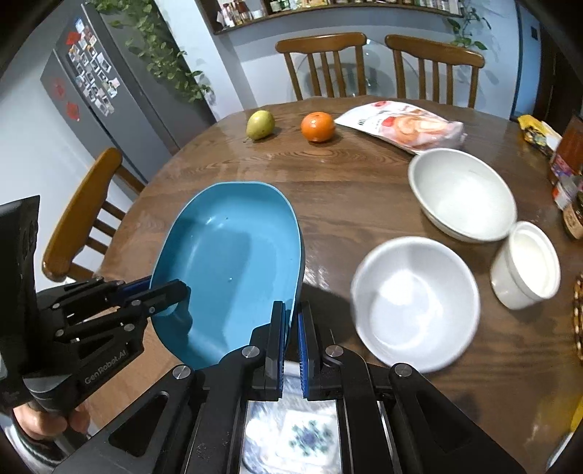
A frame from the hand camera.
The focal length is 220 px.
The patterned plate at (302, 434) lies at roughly 15.2 centimeters from the camera.
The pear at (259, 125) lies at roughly 38.5 centimeters from the camera.
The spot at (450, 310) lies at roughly 16.6 centimeters from the camera.
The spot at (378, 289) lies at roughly 20.3 centimeters from the camera.
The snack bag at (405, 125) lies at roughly 26.9 centimeters from the camera.
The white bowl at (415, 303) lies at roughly 19.1 centimeters from the camera.
